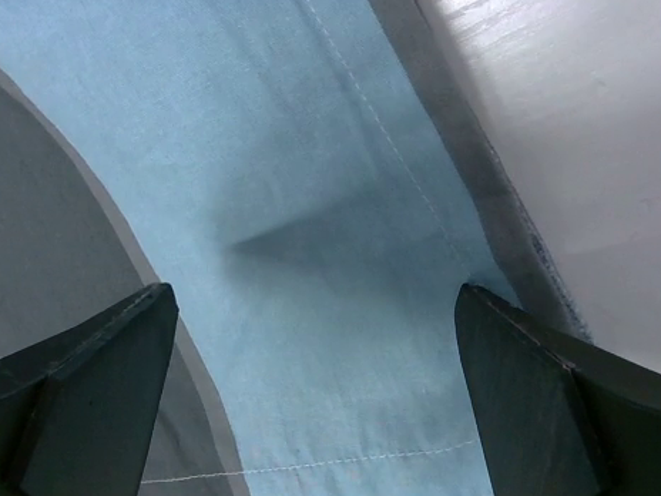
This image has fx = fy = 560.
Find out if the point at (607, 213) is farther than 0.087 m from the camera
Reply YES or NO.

YES

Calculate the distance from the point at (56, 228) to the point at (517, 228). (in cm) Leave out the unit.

15.3

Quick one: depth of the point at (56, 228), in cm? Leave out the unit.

19.4

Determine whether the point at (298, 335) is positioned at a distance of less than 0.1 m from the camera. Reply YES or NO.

NO

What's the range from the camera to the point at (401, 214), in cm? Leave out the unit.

14.4

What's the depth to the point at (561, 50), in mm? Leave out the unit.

117

